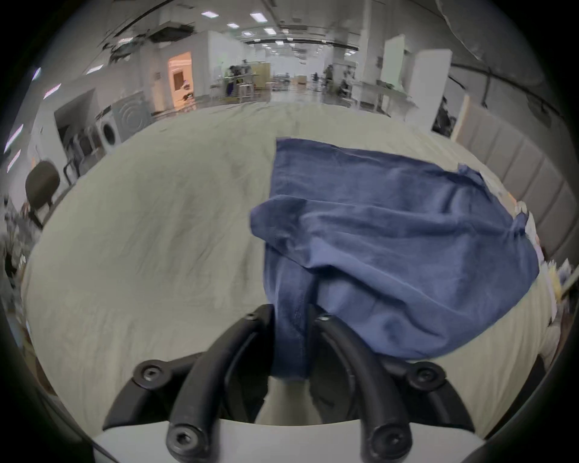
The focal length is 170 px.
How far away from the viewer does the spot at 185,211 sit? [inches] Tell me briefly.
6.3 in from the camera.

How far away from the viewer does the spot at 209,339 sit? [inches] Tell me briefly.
3.5 in from the camera.

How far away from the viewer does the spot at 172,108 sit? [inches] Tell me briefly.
161.0 in from the camera.

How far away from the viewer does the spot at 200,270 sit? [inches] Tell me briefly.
4.7 in from the camera.

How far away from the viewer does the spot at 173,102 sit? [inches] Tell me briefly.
159.2 in from the camera.

